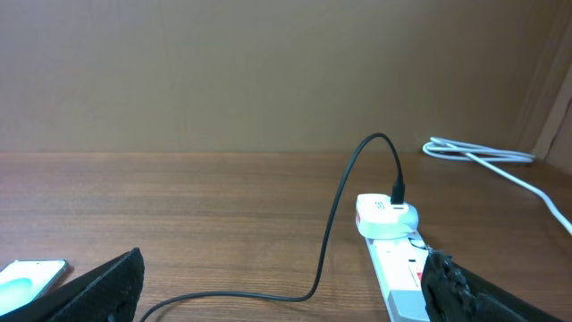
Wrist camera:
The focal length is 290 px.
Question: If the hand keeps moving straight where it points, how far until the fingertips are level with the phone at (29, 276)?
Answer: 0.157 m or so.

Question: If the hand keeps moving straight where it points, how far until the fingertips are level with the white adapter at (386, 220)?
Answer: 0.200 m or so.

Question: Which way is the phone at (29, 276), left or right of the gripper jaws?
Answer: Left for the phone at (29, 276).

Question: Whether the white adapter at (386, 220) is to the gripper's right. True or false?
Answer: true

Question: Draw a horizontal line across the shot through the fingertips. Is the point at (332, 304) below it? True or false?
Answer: True.

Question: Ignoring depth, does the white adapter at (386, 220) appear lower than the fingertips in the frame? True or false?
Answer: False.

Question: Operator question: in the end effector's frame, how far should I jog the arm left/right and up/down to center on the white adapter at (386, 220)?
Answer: You'd move 0.116 m to the right and 0.128 m down.

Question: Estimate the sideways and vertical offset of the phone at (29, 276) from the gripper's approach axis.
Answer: In gripper coordinates, pointing the fingers straight at the phone at (29, 276) calls for a shift of 0.277 m to the left and 0.173 m down.

